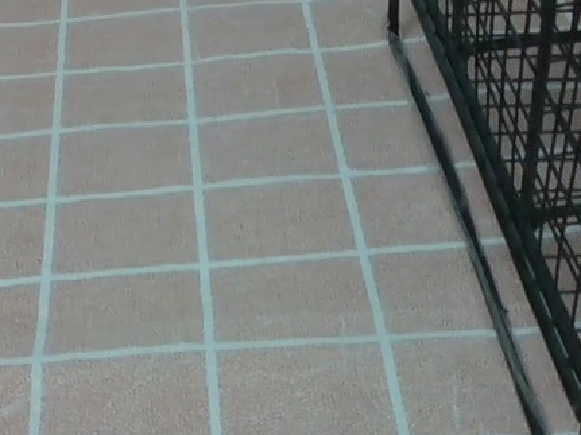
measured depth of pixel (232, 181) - 40 cm.
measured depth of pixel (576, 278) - 35 cm.
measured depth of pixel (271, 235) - 38 cm.
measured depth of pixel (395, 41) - 46 cm.
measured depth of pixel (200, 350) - 34 cm.
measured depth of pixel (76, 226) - 38 cm.
